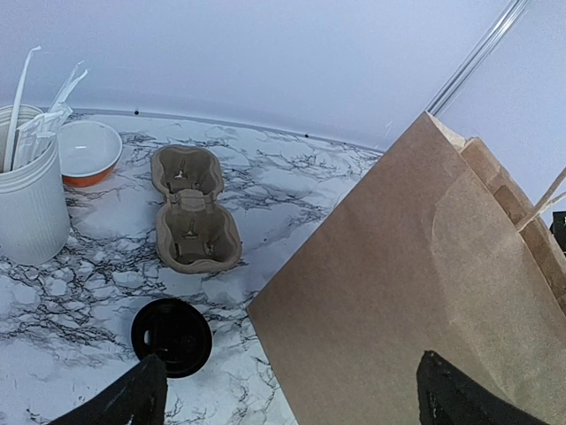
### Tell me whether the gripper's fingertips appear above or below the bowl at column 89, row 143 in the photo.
below

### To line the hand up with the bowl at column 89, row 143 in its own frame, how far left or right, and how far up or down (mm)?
298 mm left, then 34 mm up

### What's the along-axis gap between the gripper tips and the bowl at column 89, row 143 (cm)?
31.8 cm

